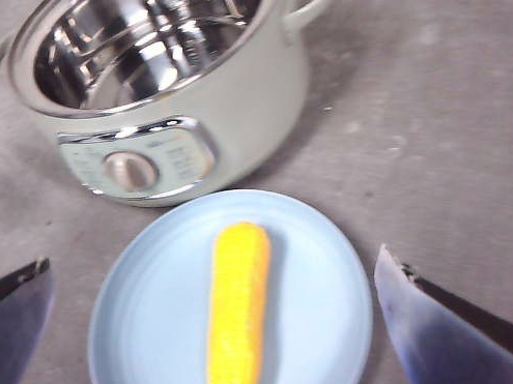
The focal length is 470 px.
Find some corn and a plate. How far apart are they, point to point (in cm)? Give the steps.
Corn: at (241, 259), depth ≈ 32.6 cm
Plate: at (146, 337), depth ≈ 34.9 cm
Offset in the image plane ≈ 9.4 cm
Depth offset = 34.9 − 32.6 = 2.3 cm
Straight-line distance = √(offset in the image plane² + depth offset²) = √(9.4² + 2.3²) = 9.7 cm
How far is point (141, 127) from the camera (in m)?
0.33
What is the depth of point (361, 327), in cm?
29.7
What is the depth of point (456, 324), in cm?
9.4
